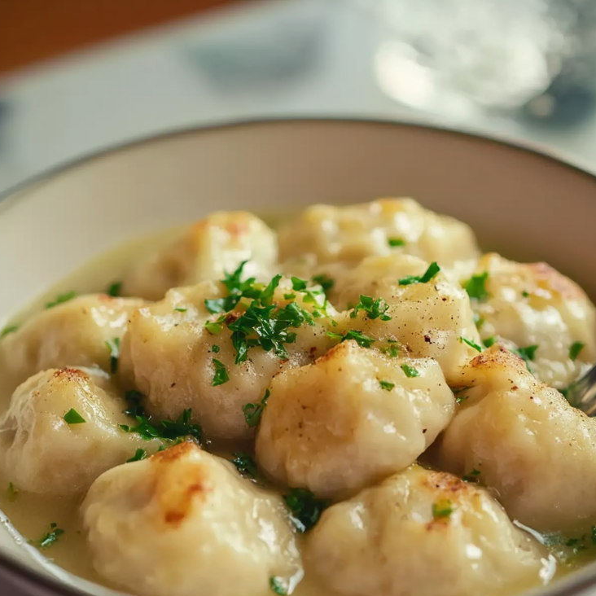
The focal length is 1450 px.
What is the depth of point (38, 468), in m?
0.30
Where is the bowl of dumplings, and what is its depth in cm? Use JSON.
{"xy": [308, 395], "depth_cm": 28.9}
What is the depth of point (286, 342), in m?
0.31
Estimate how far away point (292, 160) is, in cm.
39.3
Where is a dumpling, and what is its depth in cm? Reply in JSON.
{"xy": [422, 545], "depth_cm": 27.0}
